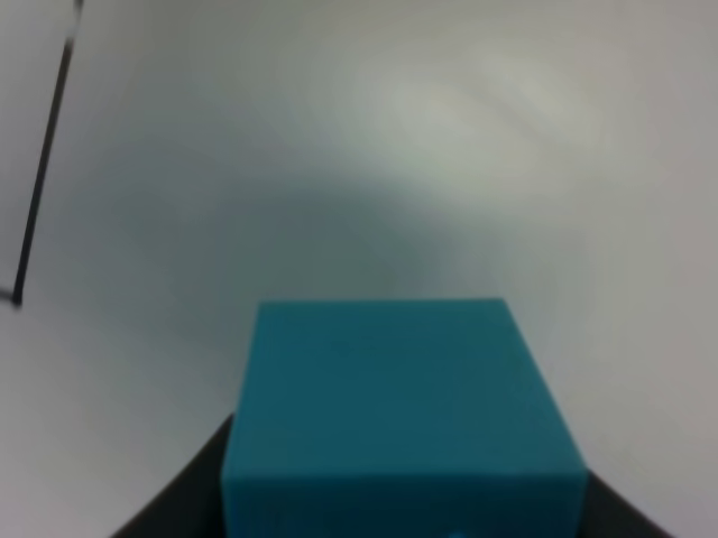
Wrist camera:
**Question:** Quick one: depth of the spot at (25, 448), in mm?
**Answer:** roughly 193 mm

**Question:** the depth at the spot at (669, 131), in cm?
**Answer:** roughly 18 cm

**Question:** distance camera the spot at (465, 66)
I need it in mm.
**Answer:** roughly 170 mm

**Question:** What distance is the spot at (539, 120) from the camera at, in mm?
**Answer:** roughly 175 mm

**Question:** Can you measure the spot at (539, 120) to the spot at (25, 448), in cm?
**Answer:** roughly 17 cm

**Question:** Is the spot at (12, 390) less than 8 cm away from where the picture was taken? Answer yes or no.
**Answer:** no

